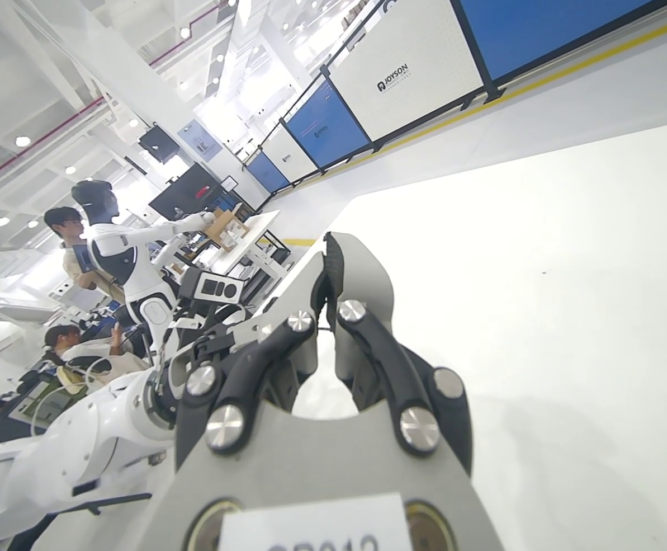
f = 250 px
Query: Find how much deeper the point at (314, 10) is than the point at (438, 309) in this image.
1) 75.2 inches
2) 142.1 inches
Result: 2
Query: Find how much deeper the point at (383, 309) is than the point at (408, 483) in this image.
1) 3.0 inches
2) 1.8 inches
3) 1.0 inches
Result: 2
Query: Find how much deeper the point at (505, 224) is than the point at (245, 416) in this image.
1) 5.0 inches
2) 10.2 inches
Result: 2
